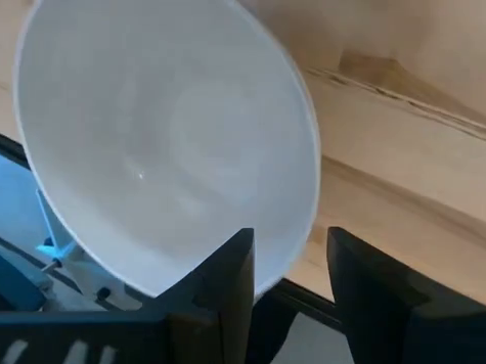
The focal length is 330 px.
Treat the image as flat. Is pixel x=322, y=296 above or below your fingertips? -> In the image, pixel x=322, y=296 is below the fingertips.
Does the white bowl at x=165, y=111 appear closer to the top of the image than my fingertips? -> Yes.
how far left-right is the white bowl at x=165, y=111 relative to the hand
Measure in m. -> 0.068 meters left to line up with the white bowl at x=165, y=111.
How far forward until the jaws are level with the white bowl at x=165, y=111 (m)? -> 0.100 meters more.
